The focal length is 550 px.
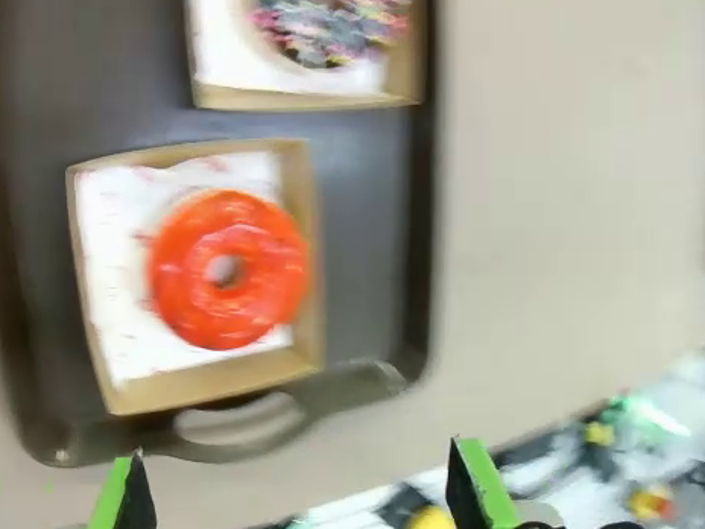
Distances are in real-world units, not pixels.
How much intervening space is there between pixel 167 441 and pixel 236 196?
6.50 inches

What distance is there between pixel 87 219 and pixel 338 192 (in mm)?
163

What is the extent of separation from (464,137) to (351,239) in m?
0.122

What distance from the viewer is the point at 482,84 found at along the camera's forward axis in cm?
40.8

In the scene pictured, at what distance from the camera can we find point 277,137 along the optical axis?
1.113 feet

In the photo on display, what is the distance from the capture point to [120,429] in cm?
32.7

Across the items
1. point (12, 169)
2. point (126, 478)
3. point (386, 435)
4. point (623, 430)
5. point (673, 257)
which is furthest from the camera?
point (623, 430)

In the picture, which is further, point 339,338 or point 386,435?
point 386,435

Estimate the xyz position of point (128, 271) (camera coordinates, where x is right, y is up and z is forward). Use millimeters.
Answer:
(-132, -3, 307)

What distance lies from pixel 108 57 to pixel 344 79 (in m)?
0.145

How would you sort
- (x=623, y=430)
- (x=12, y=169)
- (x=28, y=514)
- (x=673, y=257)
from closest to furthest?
(x=12, y=169)
(x=28, y=514)
(x=673, y=257)
(x=623, y=430)

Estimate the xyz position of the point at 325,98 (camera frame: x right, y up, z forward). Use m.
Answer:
(-0.015, 0.102, 0.329)

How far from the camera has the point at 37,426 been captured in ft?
0.975

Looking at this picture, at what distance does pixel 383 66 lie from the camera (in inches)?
13.33

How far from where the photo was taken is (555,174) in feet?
1.525

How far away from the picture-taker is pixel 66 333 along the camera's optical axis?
0.307 meters

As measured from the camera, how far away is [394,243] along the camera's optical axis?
1.292ft

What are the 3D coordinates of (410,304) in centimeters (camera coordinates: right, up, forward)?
(4.3, -2.9, 40.2)

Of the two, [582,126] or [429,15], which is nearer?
[429,15]

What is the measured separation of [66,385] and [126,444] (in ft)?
0.181

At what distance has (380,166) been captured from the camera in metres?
0.376

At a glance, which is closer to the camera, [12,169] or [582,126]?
[12,169]

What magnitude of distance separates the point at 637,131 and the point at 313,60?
38.2 centimetres
